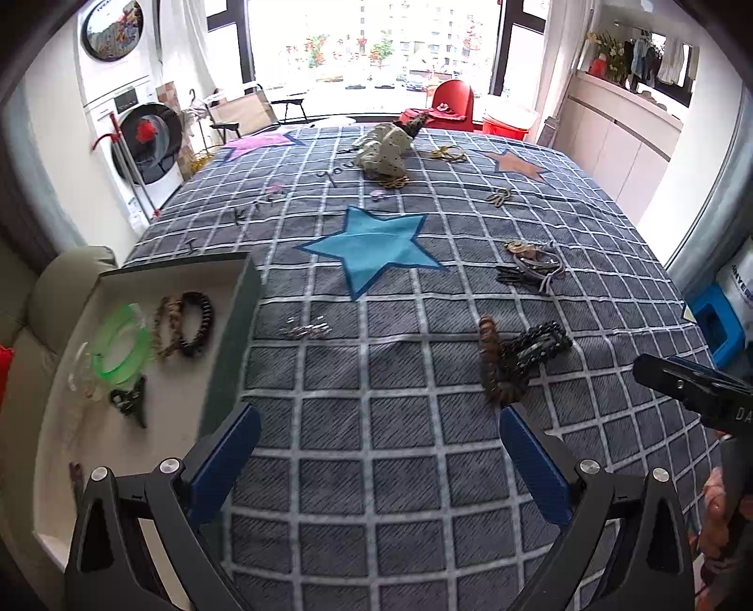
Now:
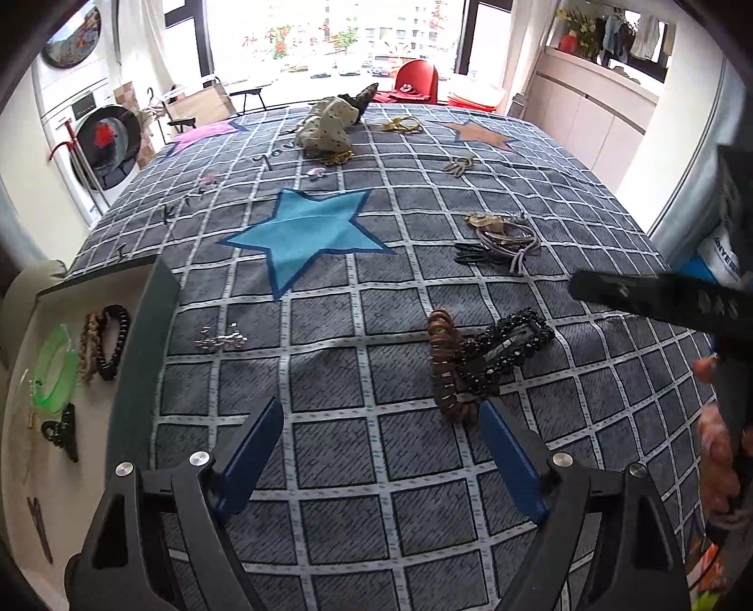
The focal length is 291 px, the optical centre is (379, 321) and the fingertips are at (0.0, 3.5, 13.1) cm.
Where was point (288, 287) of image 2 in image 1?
[363, 291]
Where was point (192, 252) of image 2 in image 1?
[270, 253]
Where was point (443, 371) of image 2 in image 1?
[489, 362]
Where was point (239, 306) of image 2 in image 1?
[320, 303]
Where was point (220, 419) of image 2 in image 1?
[305, 393]
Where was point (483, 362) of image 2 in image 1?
[516, 359]
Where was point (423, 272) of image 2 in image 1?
[472, 288]
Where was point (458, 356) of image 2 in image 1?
[499, 353]
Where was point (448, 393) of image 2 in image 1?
[491, 379]
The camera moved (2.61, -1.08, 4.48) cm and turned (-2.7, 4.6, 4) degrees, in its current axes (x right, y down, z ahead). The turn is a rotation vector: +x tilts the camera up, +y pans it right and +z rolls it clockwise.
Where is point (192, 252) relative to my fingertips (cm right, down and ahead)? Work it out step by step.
In image 1: (270, 253)
Lens distortion: too large to triangulate
Depth ~ 19.8 cm
Right of the camera ~ -15.3 cm
Down from the camera ~ -5.7 cm
From the fingertips = (right, down, depth) - fingertips = (-15.3, -5.7, 19.8) - (0.0, 3.5, 13.1) = (-15.3, -9.2, 6.7) cm
Between the fingers? no
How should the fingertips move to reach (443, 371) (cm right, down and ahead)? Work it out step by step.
In image 1: (489, 362)
Lens distortion: small
With the camera's turn undone = (489, 362) rotated by (2.7, -4.6, -4) degrees = (465, 340)
Disparity in y = 340 - 371 = -31 px
Pixels from centre = 340 - 321 = 19 px
Depth = (focal length * move down - pixels from centre * move ahead) / disparity = (291 * (-1.08) - 19 * 4.48) / (-31) = (-314.28 - 85.12) / (-31) = -399.4 / (-31) = 12.9 cm
Right of the camera = (x - centre x) * depth / focal length = (443 - 379) * 12.9 / 291 = 2.8 cm
Down from the camera = (y - centre y) * depth / focal length = (371 - 321) * 12.9 / 291 = 2.2 cm
From the fingertips = (right, down, depth) - fingertips = (2.8, 2.2, 12.9) - (0.0, 3.5, 13.1) = (2.8, -1.3, -0.2) cm
Between the fingers? maybe
